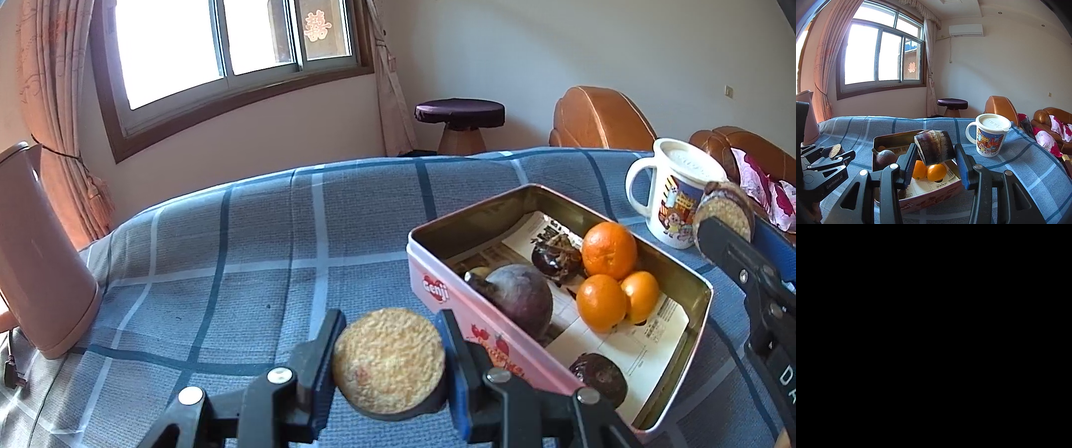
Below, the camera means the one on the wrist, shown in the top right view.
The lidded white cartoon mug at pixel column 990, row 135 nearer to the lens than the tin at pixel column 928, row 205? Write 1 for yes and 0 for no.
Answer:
0
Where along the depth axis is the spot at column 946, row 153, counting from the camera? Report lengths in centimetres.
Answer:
Somewhere near 10.4 centimetres.
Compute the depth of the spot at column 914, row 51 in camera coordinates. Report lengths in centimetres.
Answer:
I'd estimate 190.0 centimetres.
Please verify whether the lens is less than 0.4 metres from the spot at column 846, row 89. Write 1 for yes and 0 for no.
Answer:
0
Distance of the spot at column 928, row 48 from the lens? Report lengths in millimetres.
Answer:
Close to 1907 millimetres.
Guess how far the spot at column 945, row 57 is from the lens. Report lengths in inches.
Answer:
87.5 inches.
